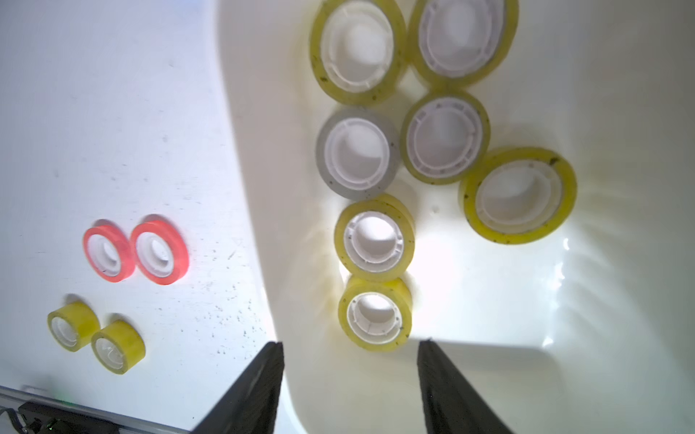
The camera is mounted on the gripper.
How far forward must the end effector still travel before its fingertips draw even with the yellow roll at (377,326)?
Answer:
5.6cm
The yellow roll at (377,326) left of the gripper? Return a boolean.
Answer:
false
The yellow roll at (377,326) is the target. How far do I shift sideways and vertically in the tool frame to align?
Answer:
right: 2.0cm, down: 5.2cm
